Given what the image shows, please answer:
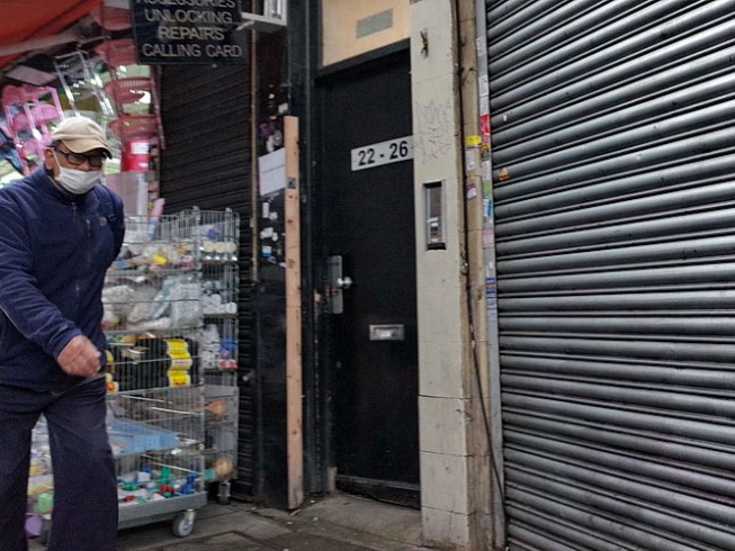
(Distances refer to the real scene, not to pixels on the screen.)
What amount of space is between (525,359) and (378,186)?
1.99 meters

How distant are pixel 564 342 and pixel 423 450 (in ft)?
3.95

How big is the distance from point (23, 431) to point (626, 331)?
8.62 ft

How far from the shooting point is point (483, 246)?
429 centimetres

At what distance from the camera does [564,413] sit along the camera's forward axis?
12.2ft

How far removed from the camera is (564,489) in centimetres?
369

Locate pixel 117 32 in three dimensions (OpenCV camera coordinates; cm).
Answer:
(-241, -235, 709)

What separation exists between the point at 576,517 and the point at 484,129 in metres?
2.21

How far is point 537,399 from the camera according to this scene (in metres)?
3.93

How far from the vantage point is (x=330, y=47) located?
5.87m

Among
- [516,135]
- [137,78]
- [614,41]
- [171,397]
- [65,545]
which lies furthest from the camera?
[137,78]

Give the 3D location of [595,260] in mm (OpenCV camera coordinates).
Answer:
(1112, -74, 3558)

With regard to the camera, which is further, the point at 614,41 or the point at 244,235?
the point at 244,235

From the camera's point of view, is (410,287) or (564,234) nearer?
(564,234)

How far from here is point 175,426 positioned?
203 inches

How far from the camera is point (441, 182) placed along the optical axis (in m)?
4.44

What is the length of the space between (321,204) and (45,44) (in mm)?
3726

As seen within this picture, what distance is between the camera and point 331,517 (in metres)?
5.14

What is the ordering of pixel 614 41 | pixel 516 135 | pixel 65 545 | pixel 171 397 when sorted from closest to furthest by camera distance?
1. pixel 65 545
2. pixel 614 41
3. pixel 516 135
4. pixel 171 397

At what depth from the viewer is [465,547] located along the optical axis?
4.15 m

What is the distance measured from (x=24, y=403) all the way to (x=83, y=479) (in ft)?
1.26

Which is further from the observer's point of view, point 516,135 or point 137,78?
point 137,78

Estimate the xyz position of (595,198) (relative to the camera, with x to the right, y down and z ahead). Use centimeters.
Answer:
(111, -38, 357)
